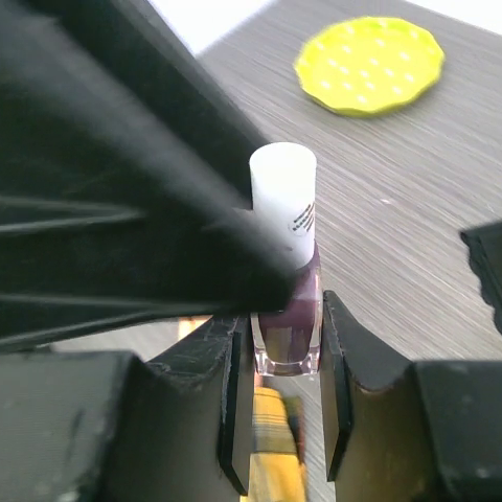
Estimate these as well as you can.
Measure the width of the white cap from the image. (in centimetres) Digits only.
1.4
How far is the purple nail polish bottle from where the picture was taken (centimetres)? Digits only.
11.1
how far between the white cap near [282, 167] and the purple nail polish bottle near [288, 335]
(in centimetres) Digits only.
4.6
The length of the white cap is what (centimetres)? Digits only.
2.4
